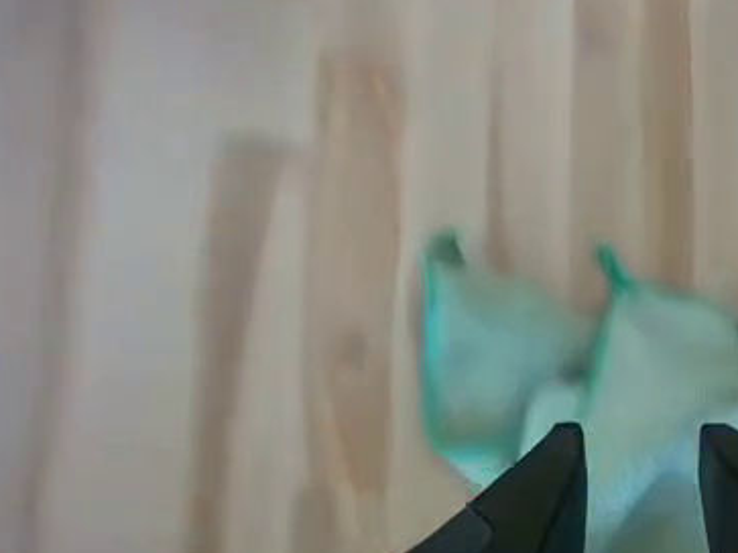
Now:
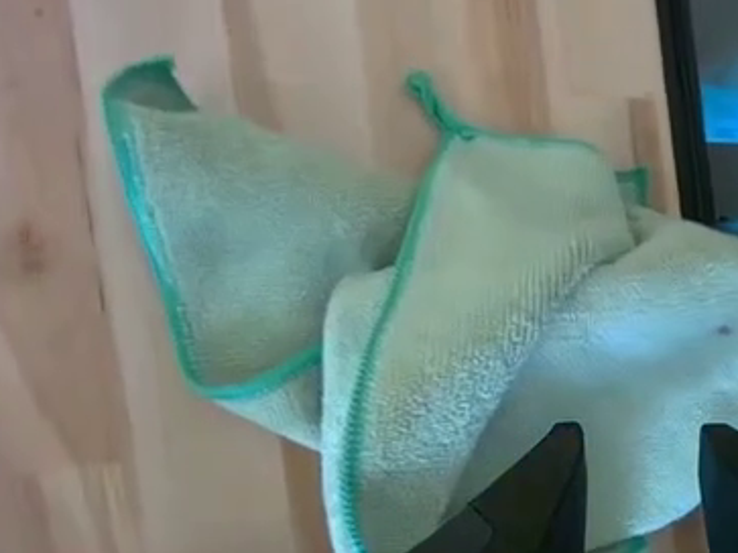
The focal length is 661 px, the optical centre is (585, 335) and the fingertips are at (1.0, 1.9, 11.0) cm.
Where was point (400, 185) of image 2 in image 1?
[588, 324]
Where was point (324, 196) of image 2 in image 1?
[537, 327]
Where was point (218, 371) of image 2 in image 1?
[452, 437]
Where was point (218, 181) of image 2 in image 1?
[476, 314]
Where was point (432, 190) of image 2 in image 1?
[609, 328]
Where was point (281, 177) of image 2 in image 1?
[511, 313]
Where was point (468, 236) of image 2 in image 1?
[634, 369]
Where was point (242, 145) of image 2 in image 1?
[490, 289]
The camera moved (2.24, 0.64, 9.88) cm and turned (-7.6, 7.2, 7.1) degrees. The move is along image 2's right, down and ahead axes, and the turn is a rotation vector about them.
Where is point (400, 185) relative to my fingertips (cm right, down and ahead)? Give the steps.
Match in image 1: (588, 324)
Lens distortion: small
Without the rotation = (588, 324) rotated by (7.6, -7.2, -7.1) degrees = (497, 240)
Parallax in x = 497 - 400 = 97 px
Pixels from centre = 497 - 585 = -88 px
Depth = (focal length · move right - pixels from centre · move ahead) / parallax = (661 · 2.24 - (-88) · 9.88) / 97 = (1480.64 - (-869.44)) / 97 = 2350.08 / 97 = 24.2 cm
Right of the camera = (x - centre x) · depth / focal length = (400 - 585) · 24.2 / 661 = -6.8 cm
Down from the camera = (y - centre y) · depth / focal length = (185 - 335) · 24.2 / 661 = -5.5 cm
From the fingertips = (right, down, depth) - fingertips = (-6.8, -5.5, 24.2) - (1.0, 1.9, 11.0) = (-7.8, -7.4, 13.2) cm
Is that point where the fingertips would close? no
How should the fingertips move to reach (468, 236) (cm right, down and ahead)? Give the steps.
Match in image 1: (634, 369)
Lens distortion: small
Without the rotation = (634, 369) rotated by (7.6, -7.2, -7.1) degrees = (549, 280)
Parallax in x = 549 - 468 = 81 px
Pixels from centre = 549 - 585 = -36 px
Depth = (focal length · move right - pixels from centre · move ahead) / parallax = (661 · 2.24 - (-36) · 9.88) / 81 = (1480.64 - (-355.68)) / 81 = 1836.32 / 81 = 22.7 cm
Right of the camera = (x - centre x) · depth / focal length = (468 - 585) · 22.7 / 661 = -4.0 cm
Down from the camera = (y - centre y) · depth / focal length = (236 - 335) · 22.7 / 661 = -3.4 cm
From the fingertips = (right, down, depth) - fingertips = (-4.0, -3.4, 22.7) - (1.0, 1.9, 11.0) = (-5.0, -5.3, 11.7) cm
Is that point where the fingertips would close? no
